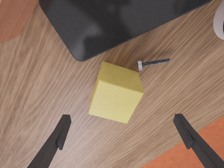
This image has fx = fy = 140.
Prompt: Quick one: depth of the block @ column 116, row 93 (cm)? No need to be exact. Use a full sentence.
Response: The block @ column 116, row 93 has a depth from the camera of 13 centimetres.

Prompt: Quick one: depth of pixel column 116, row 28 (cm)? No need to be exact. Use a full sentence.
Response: Pixel column 116, row 28 has a depth from the camera of 14 centimetres.

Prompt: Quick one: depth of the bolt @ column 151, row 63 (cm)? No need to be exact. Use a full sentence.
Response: The bolt @ column 151, row 63 has a depth from the camera of 15 centimetres.

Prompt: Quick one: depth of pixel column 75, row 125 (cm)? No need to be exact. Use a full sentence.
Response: Pixel column 75, row 125 has a depth from the camera of 22 centimetres.

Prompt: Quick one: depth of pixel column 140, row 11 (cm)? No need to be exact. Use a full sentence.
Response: Pixel column 140, row 11 has a depth from the camera of 13 centimetres.

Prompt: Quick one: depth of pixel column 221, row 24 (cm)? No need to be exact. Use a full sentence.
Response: Pixel column 221, row 24 has a depth from the camera of 13 centimetres.

